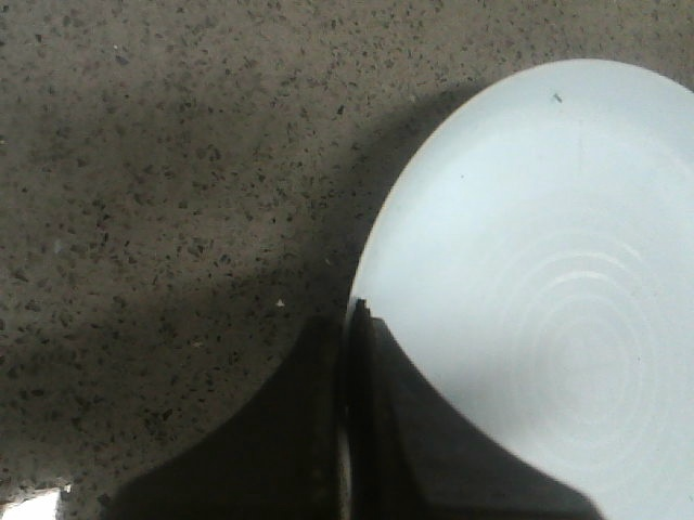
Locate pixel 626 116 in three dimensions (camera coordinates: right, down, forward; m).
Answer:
(0.098, -0.042, 0.189)

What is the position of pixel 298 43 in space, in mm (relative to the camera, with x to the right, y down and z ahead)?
(-17, -66, 184)

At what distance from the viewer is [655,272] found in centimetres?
19.6

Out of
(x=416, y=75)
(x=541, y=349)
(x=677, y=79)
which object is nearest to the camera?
(x=541, y=349)

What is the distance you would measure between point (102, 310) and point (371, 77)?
0.117 m

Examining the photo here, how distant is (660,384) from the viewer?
191mm

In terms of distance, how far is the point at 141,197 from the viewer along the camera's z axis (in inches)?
6.23

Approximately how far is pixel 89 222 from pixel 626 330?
0.586 feet

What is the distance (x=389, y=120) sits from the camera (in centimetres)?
19.0

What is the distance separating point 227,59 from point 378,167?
2.43 inches

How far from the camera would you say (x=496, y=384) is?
171mm

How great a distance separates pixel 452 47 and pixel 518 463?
17.1 centimetres

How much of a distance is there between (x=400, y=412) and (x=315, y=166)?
0.111m

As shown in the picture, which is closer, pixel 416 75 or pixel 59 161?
pixel 59 161

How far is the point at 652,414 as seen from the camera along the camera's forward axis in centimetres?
18.8

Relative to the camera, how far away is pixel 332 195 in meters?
0.178

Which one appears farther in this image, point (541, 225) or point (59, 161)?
point (541, 225)

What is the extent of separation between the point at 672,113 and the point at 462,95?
0.074 m

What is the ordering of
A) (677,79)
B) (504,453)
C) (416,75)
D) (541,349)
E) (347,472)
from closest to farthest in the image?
(504,453) < (347,472) < (541,349) < (416,75) < (677,79)

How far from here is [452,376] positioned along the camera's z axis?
165mm

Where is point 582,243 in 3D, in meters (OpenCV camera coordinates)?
(0.081, 0.003, 0.185)

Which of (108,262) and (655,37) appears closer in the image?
(108,262)

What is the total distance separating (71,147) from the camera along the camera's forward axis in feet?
0.506
